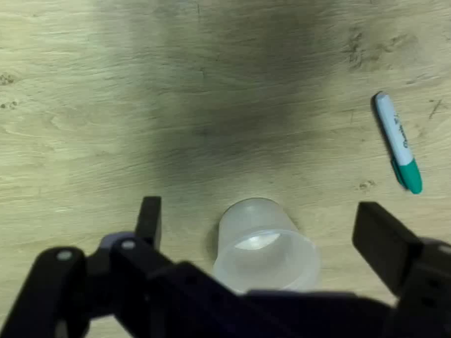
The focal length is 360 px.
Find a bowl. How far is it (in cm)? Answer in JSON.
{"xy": [266, 252], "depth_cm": 46.3}
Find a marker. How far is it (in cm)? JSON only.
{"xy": [398, 140], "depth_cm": 36.8}
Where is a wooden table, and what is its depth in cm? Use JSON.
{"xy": [11, 167], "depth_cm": 38.2}
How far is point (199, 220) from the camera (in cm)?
43.6
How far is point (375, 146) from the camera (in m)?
0.394
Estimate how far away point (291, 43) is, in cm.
32.9
